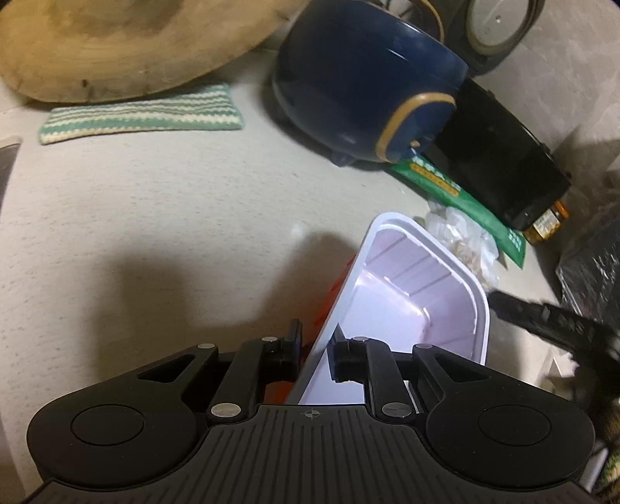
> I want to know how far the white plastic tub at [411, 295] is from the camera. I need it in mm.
215 mm
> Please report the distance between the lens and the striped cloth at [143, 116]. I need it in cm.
22.6 cm
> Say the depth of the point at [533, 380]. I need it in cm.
25.5 cm
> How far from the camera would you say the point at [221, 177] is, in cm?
24.2 cm
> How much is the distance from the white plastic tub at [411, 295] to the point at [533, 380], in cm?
24.0 cm
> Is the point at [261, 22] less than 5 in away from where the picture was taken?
No
